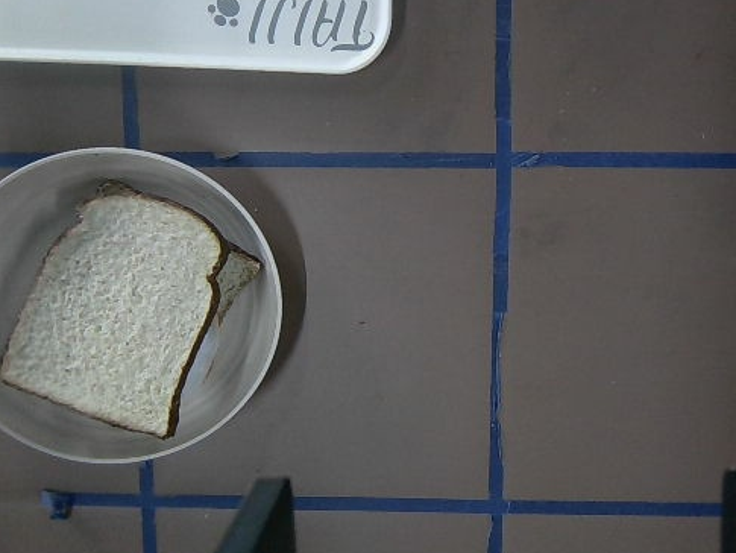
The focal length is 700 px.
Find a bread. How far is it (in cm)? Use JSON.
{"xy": [132, 287], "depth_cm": 45.3}
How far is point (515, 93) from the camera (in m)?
0.454
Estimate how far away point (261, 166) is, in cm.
46.3
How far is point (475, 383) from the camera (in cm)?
47.7
